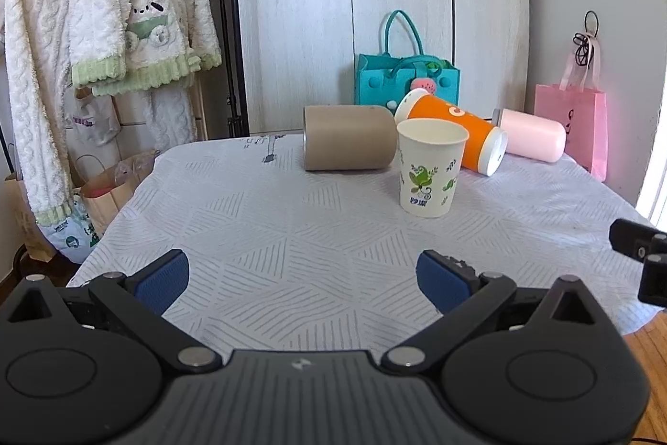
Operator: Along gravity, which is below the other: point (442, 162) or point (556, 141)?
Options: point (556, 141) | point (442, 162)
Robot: point (556, 141)
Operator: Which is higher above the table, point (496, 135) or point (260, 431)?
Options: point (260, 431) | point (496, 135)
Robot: point (260, 431)
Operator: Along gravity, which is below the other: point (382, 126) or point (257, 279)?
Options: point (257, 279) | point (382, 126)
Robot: point (257, 279)
